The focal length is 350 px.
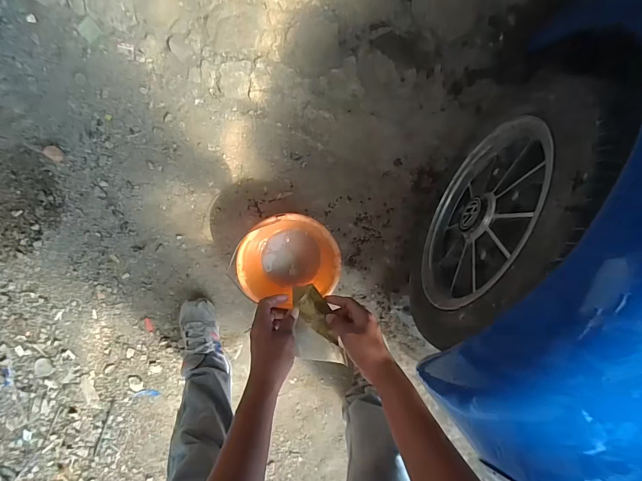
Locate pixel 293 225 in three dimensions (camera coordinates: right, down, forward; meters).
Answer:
(-0.066, -0.034, 0.845)

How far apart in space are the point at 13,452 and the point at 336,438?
3.129ft

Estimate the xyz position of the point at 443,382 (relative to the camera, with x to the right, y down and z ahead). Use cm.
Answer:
(22.1, 25.7, 64.0)

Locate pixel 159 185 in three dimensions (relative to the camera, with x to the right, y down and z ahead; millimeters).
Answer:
(-449, -151, 964)

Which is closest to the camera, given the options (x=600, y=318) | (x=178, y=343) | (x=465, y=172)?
(x=600, y=318)

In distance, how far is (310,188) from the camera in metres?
0.988

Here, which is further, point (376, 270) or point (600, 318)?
point (376, 270)

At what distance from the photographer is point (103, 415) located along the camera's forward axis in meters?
1.002

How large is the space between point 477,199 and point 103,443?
47.90 inches

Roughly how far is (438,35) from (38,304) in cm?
131.7

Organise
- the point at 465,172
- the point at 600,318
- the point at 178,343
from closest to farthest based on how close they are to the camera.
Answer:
the point at 600,318 < the point at 465,172 < the point at 178,343

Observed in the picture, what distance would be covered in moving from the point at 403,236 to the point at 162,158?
0.706 m

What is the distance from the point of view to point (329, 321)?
545mm

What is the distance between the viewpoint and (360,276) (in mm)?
1011

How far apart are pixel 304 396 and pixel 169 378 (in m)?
0.400

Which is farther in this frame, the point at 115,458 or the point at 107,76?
the point at 115,458

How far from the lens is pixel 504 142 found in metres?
0.773

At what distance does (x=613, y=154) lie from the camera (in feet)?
1.548

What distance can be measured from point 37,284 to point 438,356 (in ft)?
3.493

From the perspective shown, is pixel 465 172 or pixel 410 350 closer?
pixel 465 172

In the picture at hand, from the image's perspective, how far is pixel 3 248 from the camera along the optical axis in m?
0.945

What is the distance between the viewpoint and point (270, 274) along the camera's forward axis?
0.928 metres

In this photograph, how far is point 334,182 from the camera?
0.983 metres
